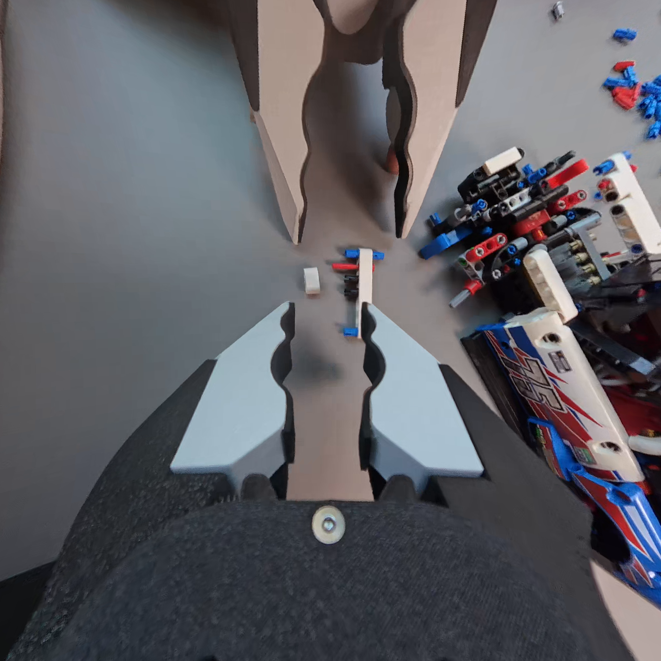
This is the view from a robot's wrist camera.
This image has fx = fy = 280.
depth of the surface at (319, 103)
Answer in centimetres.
17.7 cm
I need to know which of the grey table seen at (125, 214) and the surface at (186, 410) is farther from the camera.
the grey table seen at (125, 214)
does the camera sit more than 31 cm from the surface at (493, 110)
no
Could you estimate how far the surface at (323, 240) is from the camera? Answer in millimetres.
172 mm
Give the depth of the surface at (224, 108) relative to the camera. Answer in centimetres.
16.7 cm
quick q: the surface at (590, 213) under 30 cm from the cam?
yes
